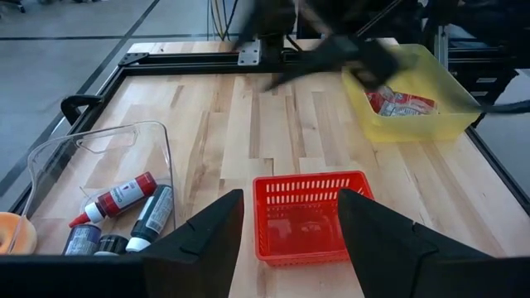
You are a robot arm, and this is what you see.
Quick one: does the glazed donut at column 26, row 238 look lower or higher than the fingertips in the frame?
Lower.

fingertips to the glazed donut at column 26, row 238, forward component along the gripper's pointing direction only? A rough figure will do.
18 cm.

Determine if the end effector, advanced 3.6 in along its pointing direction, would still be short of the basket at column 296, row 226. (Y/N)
Y.

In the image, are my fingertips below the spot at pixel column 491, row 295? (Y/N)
N.

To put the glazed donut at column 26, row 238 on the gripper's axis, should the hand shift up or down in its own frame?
Down.

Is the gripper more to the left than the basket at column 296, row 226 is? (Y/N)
Y.

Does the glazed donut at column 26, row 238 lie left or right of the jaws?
Left.

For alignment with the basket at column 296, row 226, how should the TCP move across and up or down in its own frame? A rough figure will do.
Right 3 cm, down 17 cm.

